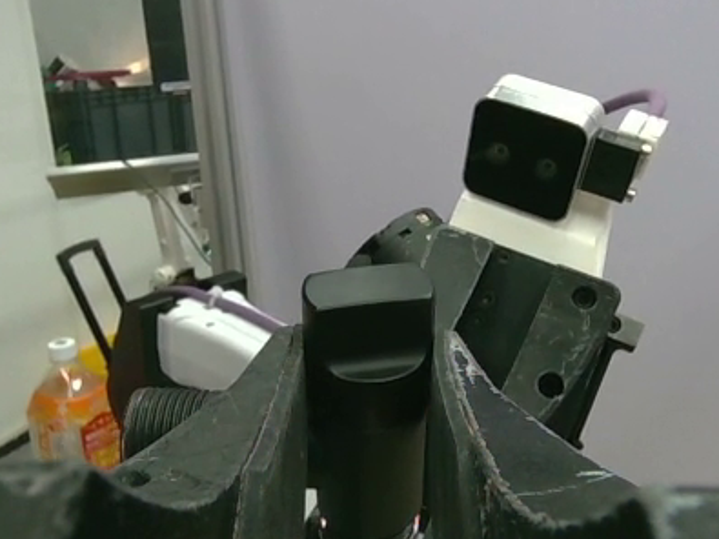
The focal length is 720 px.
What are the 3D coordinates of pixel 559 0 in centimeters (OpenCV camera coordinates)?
(16.7, -22.4, 58.8)

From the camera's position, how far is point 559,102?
24.5 centimetres

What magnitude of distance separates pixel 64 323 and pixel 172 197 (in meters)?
1.554

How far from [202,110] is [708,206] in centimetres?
47.8

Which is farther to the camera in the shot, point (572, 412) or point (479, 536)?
point (572, 412)

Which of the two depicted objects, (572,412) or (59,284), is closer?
(572,412)

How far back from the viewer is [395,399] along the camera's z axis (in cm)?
12.9

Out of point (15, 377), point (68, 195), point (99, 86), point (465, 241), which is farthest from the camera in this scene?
point (99, 86)

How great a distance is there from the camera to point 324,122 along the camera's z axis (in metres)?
0.695

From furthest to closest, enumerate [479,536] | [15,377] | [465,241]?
[15,377]
[465,241]
[479,536]

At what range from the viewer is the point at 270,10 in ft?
2.253

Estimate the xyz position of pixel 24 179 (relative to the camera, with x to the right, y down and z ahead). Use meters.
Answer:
(-1.223, -0.330, 2.629)

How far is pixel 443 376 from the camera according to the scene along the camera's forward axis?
113 mm

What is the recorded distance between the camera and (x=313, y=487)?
0.148 meters

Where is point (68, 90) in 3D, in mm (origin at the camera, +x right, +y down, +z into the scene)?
(-1162, -717, 2864)

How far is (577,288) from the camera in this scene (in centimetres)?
22.9

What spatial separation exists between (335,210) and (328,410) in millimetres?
591

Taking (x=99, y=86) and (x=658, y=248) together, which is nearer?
(x=658, y=248)

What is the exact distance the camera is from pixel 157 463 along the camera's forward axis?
8.0cm

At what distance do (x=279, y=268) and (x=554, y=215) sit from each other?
52.4cm

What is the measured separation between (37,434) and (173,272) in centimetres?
78.5

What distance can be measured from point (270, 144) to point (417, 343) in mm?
618

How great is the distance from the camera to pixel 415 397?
131 millimetres
